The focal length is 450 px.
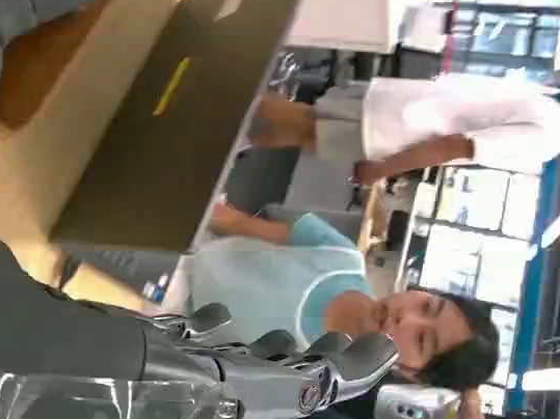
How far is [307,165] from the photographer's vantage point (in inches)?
140.78

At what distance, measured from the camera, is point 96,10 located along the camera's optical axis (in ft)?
1.04

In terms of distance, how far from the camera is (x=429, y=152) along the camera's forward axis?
1613 millimetres

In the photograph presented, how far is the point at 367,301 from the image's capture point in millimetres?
908

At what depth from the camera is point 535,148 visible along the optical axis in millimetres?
1467

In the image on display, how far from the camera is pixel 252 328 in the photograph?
0.94 m

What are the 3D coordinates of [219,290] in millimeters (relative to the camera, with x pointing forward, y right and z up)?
(963, -129, -176)

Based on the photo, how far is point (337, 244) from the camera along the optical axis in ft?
3.35

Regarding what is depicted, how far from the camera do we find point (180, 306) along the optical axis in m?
1.00

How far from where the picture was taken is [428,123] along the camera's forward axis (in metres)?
1.65
